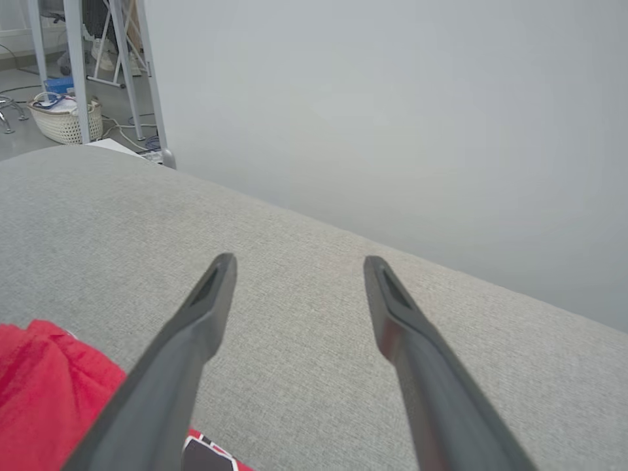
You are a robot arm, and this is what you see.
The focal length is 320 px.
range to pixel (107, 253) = 33.8cm
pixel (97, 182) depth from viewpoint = 45.7cm
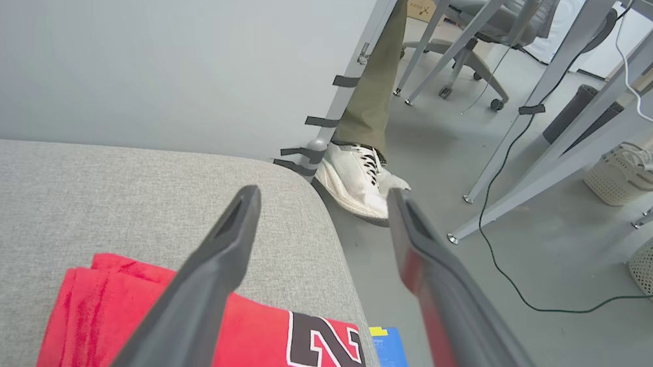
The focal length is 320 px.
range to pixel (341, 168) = 76.9cm
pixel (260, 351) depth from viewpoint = 22.5cm
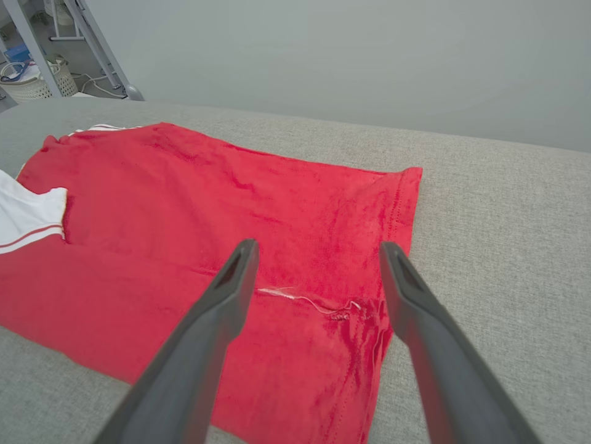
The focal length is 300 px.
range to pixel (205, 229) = 26.7cm
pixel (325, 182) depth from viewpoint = 28.9cm
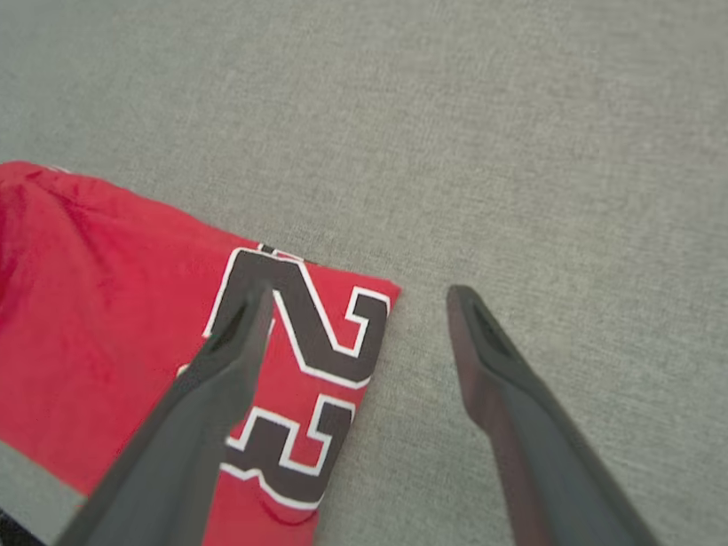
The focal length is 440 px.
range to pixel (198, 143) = 24.6cm
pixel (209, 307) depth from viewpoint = 19.3cm
